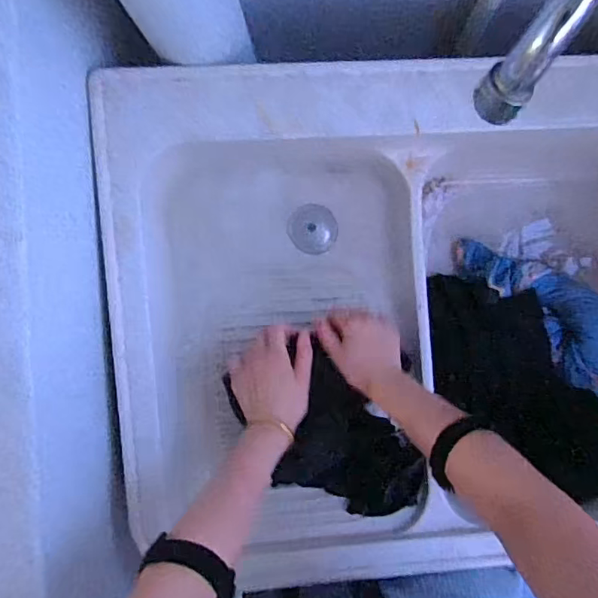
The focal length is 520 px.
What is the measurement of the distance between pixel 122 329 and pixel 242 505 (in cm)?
24.8

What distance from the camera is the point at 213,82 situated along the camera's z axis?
24.33 inches

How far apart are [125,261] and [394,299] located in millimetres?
329

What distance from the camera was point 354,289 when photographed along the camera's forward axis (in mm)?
706

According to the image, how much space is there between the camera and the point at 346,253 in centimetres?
71.0

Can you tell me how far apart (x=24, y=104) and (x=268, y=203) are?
0.29 m

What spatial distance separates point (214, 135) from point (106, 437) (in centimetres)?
35.8

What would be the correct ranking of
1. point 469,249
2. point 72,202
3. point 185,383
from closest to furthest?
point 72,202 → point 185,383 → point 469,249

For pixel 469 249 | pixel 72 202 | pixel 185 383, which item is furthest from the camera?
pixel 469 249

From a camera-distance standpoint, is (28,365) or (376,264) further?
(376,264)

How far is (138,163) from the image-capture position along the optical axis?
2.026ft

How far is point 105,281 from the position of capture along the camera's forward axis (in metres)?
0.61

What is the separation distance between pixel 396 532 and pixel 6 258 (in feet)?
1.66

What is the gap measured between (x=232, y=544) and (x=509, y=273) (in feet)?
1.72

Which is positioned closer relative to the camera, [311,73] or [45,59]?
[45,59]

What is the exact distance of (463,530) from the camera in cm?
58.9

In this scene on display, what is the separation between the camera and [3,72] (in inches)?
19.30

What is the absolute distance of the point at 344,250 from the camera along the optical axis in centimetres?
71.0

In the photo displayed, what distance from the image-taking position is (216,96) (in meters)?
0.62

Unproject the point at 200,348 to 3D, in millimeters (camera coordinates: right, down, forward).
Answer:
(-123, 66, 692)

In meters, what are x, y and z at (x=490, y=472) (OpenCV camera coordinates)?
(0.164, 0.148, 0.416)

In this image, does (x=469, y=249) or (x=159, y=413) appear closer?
(x=159, y=413)

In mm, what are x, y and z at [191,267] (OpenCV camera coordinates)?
(-134, -39, 700)
